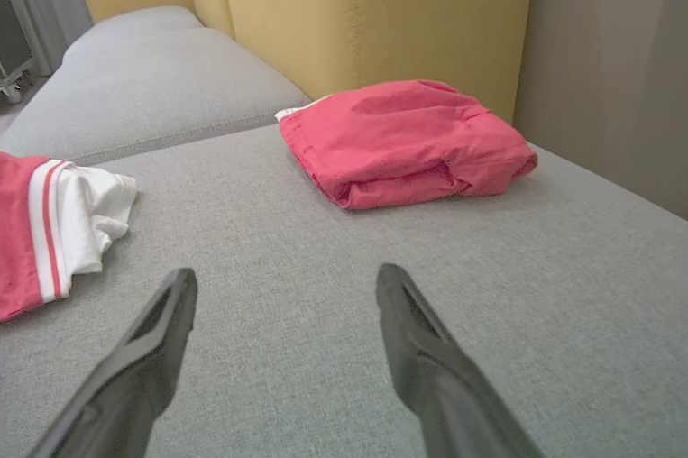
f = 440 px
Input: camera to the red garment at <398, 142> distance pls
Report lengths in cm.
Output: 33.2 cm
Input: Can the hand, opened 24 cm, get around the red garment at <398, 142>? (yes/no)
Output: Yes
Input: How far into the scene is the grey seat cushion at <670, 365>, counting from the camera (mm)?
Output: 203 mm
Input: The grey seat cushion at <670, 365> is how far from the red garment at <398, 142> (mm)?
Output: 209 mm
